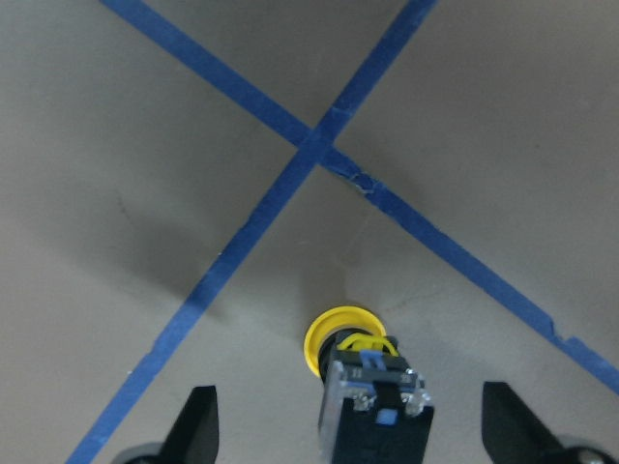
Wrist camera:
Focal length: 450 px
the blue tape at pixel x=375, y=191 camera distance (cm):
20.1
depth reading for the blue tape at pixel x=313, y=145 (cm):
19.5
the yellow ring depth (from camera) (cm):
20.8
